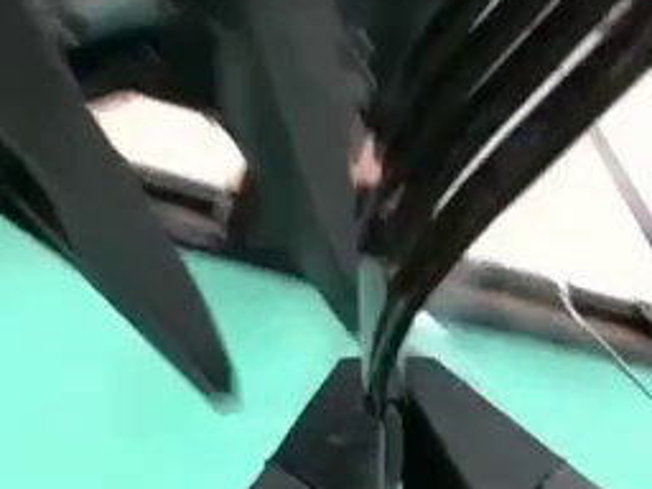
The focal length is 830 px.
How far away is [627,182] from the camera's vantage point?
127.22 inches

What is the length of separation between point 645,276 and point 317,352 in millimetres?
2381

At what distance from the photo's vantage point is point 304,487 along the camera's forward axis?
0.071 m

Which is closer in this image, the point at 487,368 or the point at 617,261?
the point at 487,368

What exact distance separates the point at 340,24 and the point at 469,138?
6.3 centimetres

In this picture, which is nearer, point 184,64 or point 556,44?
point 556,44

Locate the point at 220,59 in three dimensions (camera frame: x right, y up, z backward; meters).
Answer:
(-0.022, 0.037, -0.169)

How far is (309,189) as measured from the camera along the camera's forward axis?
0.452ft

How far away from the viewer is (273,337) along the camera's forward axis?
54.4 centimetres

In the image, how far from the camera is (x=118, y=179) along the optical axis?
132mm

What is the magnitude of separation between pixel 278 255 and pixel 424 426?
0.506 meters

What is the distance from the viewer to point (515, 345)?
24.69 inches

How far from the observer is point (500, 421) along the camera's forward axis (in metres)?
0.086

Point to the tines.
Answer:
[388, 342]

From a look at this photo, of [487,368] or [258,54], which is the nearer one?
[258,54]

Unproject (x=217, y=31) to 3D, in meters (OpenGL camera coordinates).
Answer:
(-0.022, 0.042, -0.166)

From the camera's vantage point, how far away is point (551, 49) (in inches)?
3.43
